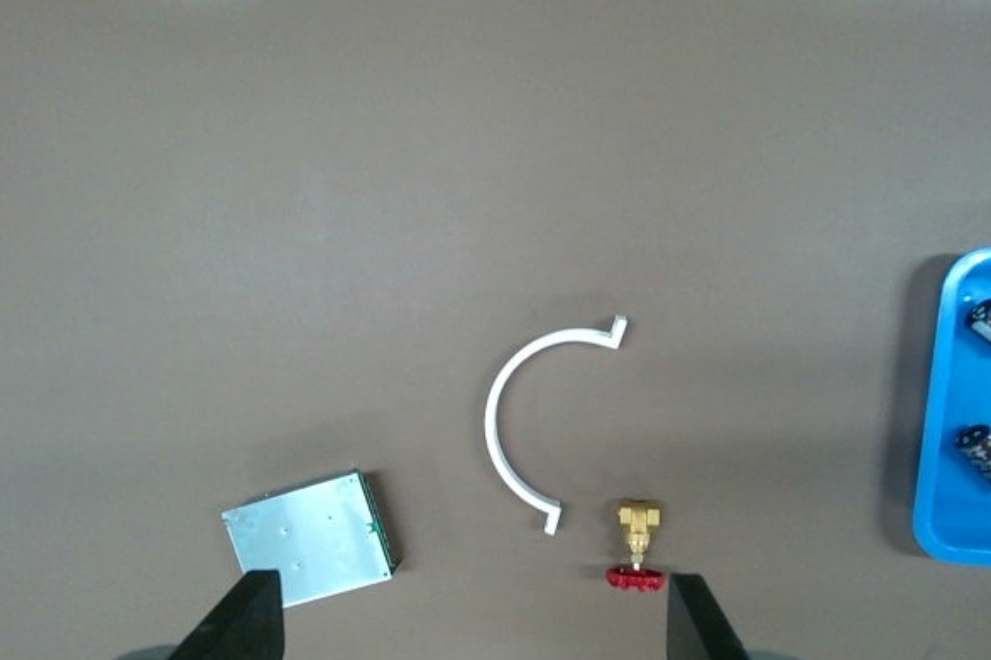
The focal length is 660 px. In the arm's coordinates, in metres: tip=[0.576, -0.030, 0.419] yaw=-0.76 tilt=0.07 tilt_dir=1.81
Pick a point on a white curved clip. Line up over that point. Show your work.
White curved clip: at (547, 505)
Going straight down, the gripper lands at: (533, 406)
Offset right in the image ≈ 0.012 m
Offset up in the image ≈ -0.084 m
Image right, in the arm's axes = (cos(yaw), sin(yaw)) = (cos(-0.76), sin(-0.76)) = (0.725, -0.689)
Image up, in the arm's axes = (-sin(yaw), cos(yaw)) = (0.689, 0.725)
Move = offset right × image right + offset up × image up = 0.012 × (0.725, -0.689) + (-0.084) × (0.689, 0.725) = (-0.049, -0.069) m
Target = tip + move = (0.576, -0.030) + (-0.049, -0.069) = (0.527, -0.099) m
Distance to move = √((-0.049)² + (-0.069)²) = 0.085 m
Lined up before moving (within 0.02 m)? 0.085 ≥ 0.02, so no
